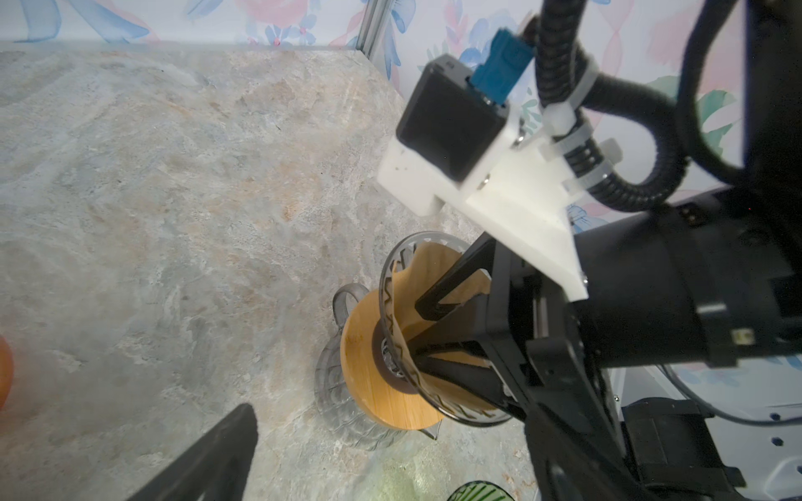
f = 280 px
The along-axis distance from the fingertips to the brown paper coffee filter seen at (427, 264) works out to 11 cm.
